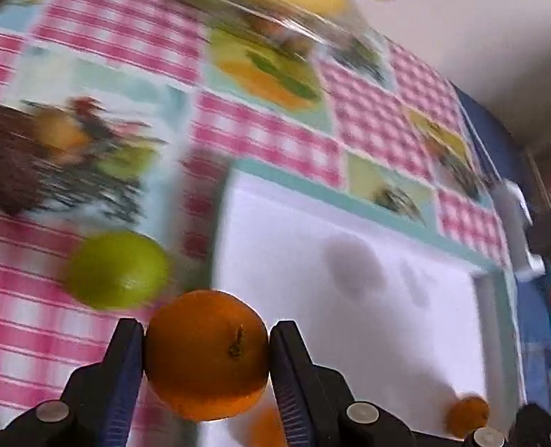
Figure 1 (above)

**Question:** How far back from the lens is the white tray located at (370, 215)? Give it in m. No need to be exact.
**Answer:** Roughly 0.31 m from the viewpoint.

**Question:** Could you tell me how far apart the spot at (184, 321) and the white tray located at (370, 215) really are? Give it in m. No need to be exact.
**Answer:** Around 0.22 m.

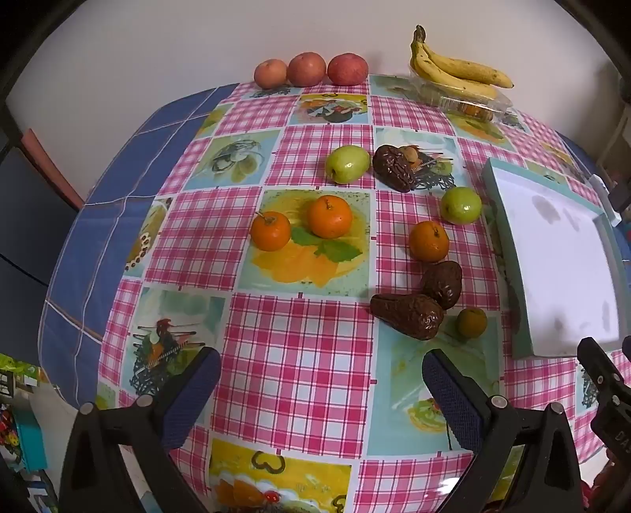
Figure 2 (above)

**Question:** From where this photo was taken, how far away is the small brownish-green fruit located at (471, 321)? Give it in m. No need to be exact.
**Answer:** Roughly 0.16 m from the viewpoint.

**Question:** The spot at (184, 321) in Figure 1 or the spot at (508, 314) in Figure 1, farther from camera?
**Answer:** That would be the spot at (508, 314) in Figure 1.

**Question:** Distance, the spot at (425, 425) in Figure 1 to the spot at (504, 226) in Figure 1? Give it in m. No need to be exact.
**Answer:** About 0.30 m apart.

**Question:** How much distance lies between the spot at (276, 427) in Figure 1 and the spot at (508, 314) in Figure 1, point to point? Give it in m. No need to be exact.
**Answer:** My estimate is 0.28 m.

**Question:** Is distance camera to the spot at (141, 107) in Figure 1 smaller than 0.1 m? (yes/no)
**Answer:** No

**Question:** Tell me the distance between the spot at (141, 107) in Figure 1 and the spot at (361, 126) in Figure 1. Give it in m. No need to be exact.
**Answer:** Roughly 0.20 m in a straight line.

